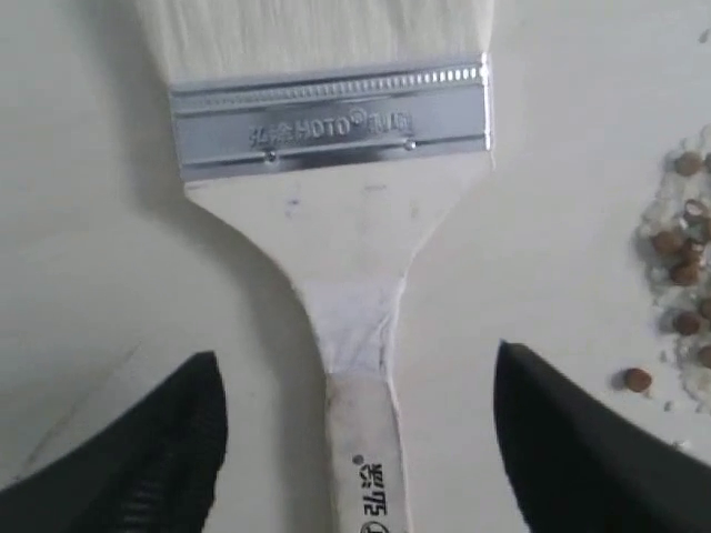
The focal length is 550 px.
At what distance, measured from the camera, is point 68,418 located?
0.182 meters

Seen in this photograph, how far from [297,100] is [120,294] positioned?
0.084 metres

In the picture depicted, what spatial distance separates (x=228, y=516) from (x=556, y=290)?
0.136 meters

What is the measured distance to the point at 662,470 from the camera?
0.070m

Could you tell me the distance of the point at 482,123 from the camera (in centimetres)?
16.9

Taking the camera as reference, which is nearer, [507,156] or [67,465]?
[67,465]

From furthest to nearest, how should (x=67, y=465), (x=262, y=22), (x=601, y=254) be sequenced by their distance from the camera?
(x=601, y=254) → (x=262, y=22) → (x=67, y=465)

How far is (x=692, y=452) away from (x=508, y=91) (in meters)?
0.142

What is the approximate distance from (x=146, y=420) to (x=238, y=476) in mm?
113

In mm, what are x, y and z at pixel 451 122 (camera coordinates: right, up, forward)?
(30, 36, 167)

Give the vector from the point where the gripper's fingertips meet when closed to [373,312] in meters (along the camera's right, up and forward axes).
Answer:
(0.005, 0.008, 0.061)

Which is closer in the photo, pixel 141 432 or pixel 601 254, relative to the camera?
pixel 141 432

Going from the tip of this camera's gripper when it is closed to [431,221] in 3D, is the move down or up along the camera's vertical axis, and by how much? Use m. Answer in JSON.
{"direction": "up", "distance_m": 0.038}

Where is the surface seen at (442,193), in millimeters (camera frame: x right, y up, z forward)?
(28, 15, 170)

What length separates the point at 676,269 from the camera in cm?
18.3

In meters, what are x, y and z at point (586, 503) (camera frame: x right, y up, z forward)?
(0.033, -0.037, 0.077)

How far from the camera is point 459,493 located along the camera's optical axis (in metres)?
0.192

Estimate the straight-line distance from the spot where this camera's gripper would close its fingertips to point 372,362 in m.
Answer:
0.064

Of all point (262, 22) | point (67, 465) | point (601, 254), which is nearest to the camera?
point (67, 465)

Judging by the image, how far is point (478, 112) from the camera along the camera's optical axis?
0.168m

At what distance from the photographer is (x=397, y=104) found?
16.6cm

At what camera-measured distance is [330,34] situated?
0.165m

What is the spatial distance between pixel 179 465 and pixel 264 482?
10.7cm

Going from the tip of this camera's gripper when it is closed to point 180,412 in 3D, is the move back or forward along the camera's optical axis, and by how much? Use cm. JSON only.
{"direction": "back", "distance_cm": 2.8}

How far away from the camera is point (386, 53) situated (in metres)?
0.167

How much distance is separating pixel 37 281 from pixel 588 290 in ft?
0.585

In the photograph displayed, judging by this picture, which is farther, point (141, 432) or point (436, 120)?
point (436, 120)
